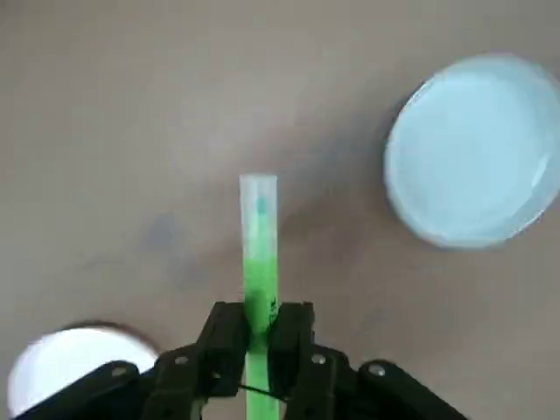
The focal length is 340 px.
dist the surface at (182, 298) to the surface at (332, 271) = 16.9 cm.
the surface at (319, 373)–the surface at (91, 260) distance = 34.8 cm.
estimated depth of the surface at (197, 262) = 36.9 cm.
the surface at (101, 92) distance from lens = 33.2 cm.
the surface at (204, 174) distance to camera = 35.0 cm.
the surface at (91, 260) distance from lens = 36.6 cm.
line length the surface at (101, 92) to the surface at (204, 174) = 12.7 cm.
